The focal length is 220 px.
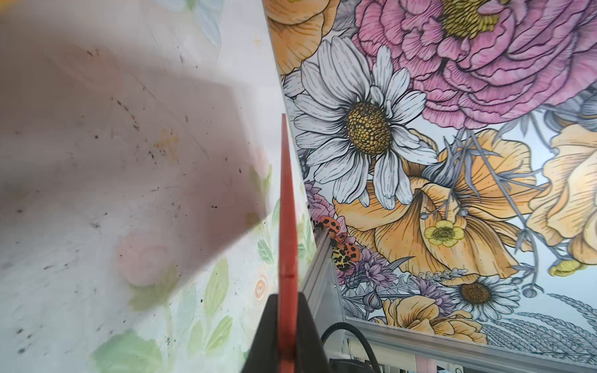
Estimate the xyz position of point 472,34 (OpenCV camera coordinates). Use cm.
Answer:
(26.7, -22.1, 35.0)

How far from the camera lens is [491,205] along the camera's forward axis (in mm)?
427

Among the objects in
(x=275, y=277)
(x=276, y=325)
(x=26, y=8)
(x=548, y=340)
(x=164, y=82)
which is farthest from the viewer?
(x=548, y=340)

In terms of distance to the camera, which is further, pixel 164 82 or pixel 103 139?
pixel 164 82

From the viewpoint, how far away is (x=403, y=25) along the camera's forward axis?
374 mm

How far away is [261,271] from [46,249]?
21.4 cm

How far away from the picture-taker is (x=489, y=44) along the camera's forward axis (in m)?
0.35

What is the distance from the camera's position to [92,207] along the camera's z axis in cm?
13.8

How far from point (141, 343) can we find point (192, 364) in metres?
0.06

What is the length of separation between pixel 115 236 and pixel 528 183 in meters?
0.57

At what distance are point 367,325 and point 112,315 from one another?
0.65 meters

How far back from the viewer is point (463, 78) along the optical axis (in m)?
0.37

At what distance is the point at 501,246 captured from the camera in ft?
1.46

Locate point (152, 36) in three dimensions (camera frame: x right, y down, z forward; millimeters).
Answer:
(-126, -121, 181)

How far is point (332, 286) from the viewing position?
0.56 meters

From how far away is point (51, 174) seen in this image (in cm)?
12.1

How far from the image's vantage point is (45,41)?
12.2cm

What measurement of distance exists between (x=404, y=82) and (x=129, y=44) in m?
0.41

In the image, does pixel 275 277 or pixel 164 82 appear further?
pixel 275 277

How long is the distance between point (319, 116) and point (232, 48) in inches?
9.51

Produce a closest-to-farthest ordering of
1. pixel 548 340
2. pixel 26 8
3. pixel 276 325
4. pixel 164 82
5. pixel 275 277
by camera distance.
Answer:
pixel 276 325 → pixel 26 8 → pixel 164 82 → pixel 275 277 → pixel 548 340

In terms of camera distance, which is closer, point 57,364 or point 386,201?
point 57,364

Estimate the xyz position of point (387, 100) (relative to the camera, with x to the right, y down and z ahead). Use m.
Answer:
(0.166, -0.153, 0.423)
